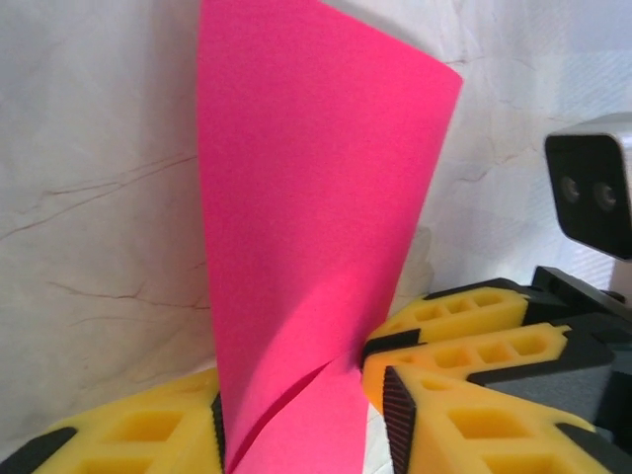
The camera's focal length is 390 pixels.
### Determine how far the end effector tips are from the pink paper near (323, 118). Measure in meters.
0.07 m

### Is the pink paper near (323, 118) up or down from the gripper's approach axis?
up

